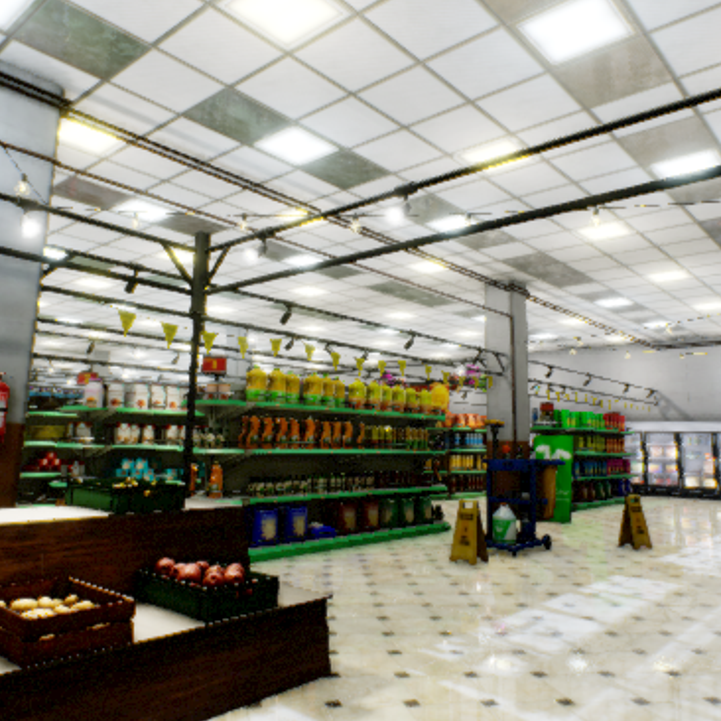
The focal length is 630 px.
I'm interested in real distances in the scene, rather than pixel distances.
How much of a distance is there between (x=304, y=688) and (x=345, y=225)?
712cm

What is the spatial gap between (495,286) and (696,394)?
10.9m

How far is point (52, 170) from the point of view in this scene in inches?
250

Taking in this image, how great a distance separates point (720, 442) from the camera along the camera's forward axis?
19314 millimetres

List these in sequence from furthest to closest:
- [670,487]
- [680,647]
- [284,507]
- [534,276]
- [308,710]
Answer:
[670,487], [534,276], [284,507], [680,647], [308,710]

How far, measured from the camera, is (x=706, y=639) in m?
4.95

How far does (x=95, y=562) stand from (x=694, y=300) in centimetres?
1503

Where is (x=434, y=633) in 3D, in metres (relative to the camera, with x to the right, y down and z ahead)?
(0.58, 2.10, 4.99)

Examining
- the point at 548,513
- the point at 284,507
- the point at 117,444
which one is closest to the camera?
the point at 284,507

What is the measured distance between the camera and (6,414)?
589cm

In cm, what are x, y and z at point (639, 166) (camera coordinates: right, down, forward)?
(359, -251, 792)

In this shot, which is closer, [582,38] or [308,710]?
[308,710]

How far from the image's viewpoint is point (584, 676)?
4110mm

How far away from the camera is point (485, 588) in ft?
21.6

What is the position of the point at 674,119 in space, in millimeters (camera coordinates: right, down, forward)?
(3460, -2666, 6735)

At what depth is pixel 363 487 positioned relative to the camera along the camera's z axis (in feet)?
31.1

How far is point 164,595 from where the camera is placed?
3763 mm

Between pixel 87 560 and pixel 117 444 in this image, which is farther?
pixel 117 444

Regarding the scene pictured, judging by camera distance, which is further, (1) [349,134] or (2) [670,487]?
(2) [670,487]

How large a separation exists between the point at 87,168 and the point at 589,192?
22.8 ft

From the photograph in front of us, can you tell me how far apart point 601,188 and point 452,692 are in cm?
708

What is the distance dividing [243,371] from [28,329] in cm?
1365

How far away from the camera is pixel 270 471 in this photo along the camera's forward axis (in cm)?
879
